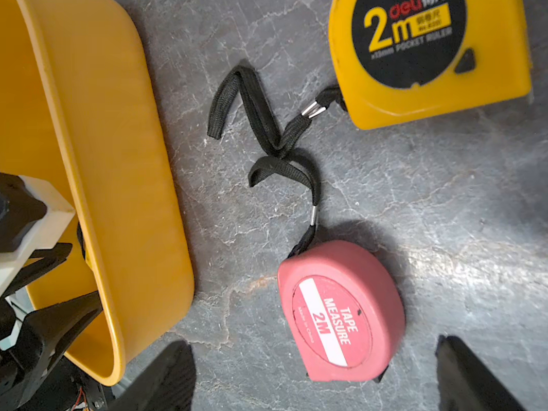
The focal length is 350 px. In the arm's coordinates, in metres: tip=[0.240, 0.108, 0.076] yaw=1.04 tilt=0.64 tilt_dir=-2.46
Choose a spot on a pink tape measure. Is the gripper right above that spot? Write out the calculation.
Pink tape measure: pixel (341, 300)
Where the gripper would land: (407, 259)
Gap right in the picture ~ -0.022 m
Gap up in the picture ~ -0.016 m
Picture right, in the arm's axes = (cos(yaw), sin(yaw)) = (cos(1.04), sin(1.04)) = (0.506, 0.862)
Picture up, in the arm's axes = (-sin(yaw), cos(yaw)) = (-0.862, 0.506)
Move = gap right * picture right + gap up * picture up = -0.022 * (0.506, 0.862) + (-0.016) * (-0.862, 0.506) = (0.003, -0.027) m
New position = tip + move = (0.240, 0.108) + (0.003, -0.027) = (0.243, 0.081) m
Length of the move = sqrt(0.003**2 + (-0.027)**2) = 0.027 m
Lined up (within 0.02 m)? 0.027 >= 0.02, so no
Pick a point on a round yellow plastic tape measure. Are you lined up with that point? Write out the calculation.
Round yellow plastic tape measure: pixel (427, 17)
Where the gripper would land: (407, 259)
Gap right in the picture ~ 0.010 m
Gap up in the picture ~ 0.088 m
Picture right, in the arm's axes = (cos(yaw), sin(yaw)) = (cos(1.04), sin(1.04)) = (0.506, 0.862)
Picture up, in the arm's axes = (-sin(yaw), cos(yaw)) = (-0.862, 0.506)
Move = gap right * picture right + gap up * picture up = 0.010 * (0.506, 0.862) + 0.088 * (-0.862, 0.506) = (-0.071, 0.053) m
New position = tip + move = (0.240, 0.108) + (-0.071, 0.053) = (0.169, 0.161) m
Length of the move = sqrt((-0.071)**2 + 0.053**2) = 0.089 m
Lined up (within 0.02 m)? 0.089 >= 0.02, so no
